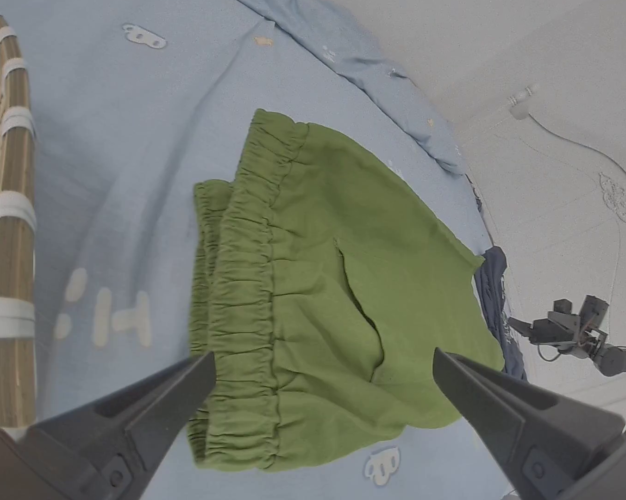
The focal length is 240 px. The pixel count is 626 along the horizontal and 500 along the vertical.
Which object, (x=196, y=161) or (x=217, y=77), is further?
(x=217, y=77)

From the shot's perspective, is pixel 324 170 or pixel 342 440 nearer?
pixel 342 440

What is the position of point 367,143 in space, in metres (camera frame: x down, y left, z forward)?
(-0.175, -0.088, 0.365)

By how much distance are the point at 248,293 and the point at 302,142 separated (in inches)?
3.64

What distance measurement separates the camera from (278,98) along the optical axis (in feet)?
0.820

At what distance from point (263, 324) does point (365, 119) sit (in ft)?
1.396

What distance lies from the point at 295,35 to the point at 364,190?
41.1 centimetres

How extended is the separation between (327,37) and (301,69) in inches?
6.59

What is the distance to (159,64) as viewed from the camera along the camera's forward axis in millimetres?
156

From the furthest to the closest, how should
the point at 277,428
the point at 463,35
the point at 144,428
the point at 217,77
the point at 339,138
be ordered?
the point at 463,35
the point at 217,77
the point at 339,138
the point at 277,428
the point at 144,428

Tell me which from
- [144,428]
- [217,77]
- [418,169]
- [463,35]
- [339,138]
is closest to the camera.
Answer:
[144,428]

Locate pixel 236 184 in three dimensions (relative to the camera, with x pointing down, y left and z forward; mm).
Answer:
(-35, 41, 122)

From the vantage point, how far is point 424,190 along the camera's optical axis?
0.473 m

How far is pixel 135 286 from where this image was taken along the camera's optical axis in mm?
108

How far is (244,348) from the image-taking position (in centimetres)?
10.4

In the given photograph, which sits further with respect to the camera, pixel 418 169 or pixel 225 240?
pixel 418 169

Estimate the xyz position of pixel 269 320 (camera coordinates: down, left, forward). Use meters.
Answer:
(0.035, 0.022, 0.115)

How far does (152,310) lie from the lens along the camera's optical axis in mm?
110

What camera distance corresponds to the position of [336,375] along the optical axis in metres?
0.122

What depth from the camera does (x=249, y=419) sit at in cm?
9.1

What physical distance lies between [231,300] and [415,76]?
180.3cm

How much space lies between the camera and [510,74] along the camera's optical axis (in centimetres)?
92.6

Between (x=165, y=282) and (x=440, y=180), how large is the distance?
717 mm
